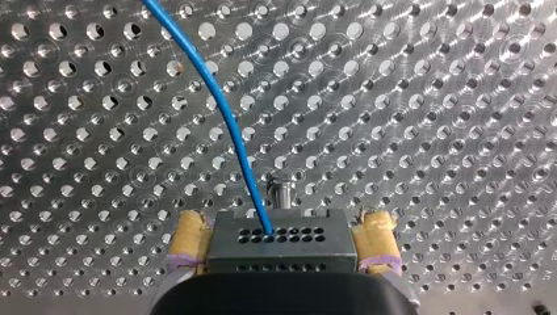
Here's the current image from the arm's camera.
Query: depth of the spot at 218,173
In cm, please.
Result: Approx. 25.8 cm
Query: Which is the far one, the spot at 47,299 or the spot at 268,24?
Result: The spot at 47,299
Query: Identify whichever of the spot at 88,263 and the spot at 264,20 lies farther from the camera.
Result: The spot at 88,263
Query: Next: the spot at 17,252 or the spot at 348,106, which is closer to the camera?
Result: The spot at 348,106
